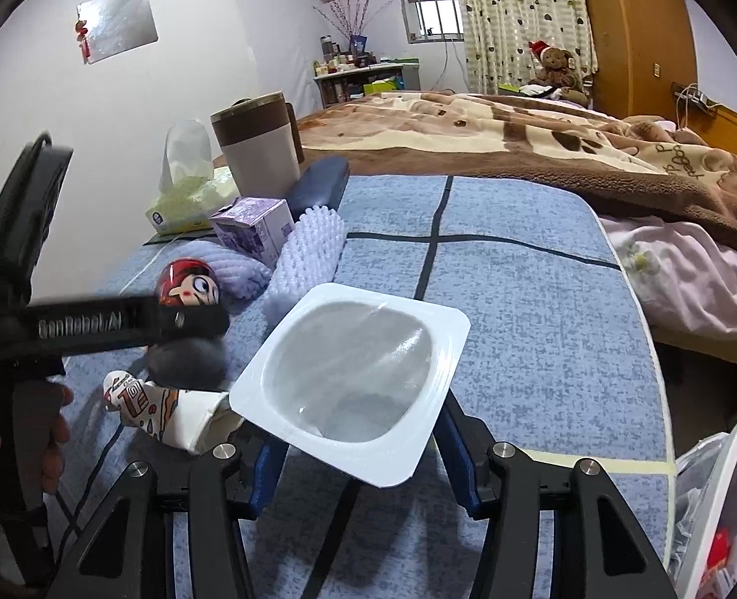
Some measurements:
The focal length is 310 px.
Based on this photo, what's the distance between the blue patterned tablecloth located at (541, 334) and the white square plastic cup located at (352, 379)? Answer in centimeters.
11.4 cm

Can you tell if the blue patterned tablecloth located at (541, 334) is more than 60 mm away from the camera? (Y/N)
Y

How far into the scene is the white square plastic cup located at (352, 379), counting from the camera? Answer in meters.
0.095 m

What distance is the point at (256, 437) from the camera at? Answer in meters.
0.078 m

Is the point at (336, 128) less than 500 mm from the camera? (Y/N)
N

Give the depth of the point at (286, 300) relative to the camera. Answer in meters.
0.166 m

